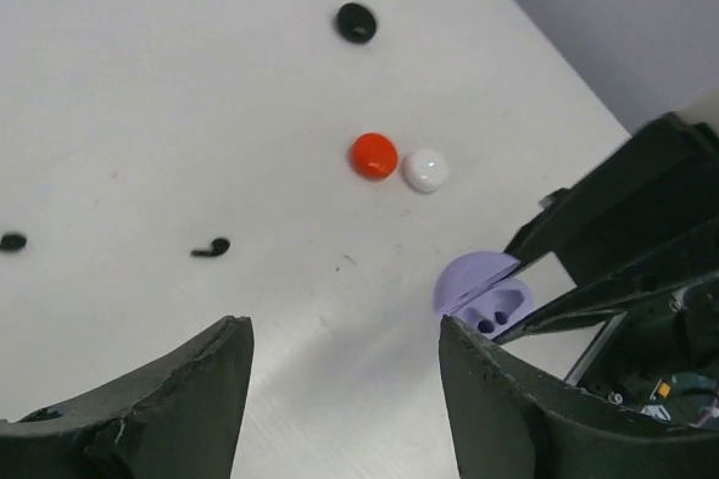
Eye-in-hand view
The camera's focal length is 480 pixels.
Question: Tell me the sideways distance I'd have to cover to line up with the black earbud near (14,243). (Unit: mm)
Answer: 247 mm to the left

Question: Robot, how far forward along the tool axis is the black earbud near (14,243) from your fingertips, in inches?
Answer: 6 in

